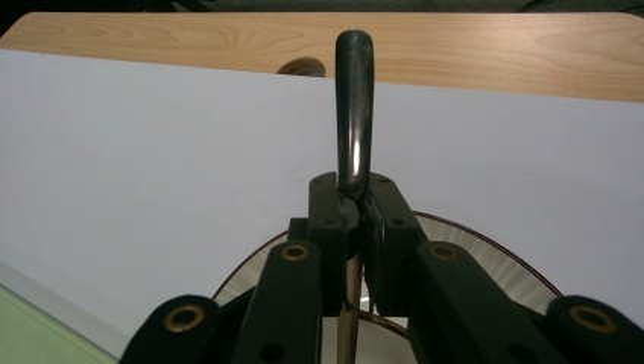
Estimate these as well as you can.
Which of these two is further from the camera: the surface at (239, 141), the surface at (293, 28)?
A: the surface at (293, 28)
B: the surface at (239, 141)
A
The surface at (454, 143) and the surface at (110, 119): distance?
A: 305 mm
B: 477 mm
A
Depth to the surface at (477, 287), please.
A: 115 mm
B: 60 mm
B
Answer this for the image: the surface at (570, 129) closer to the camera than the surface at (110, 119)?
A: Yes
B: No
A
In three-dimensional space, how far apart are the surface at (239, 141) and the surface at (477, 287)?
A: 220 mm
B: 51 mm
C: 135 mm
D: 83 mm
A
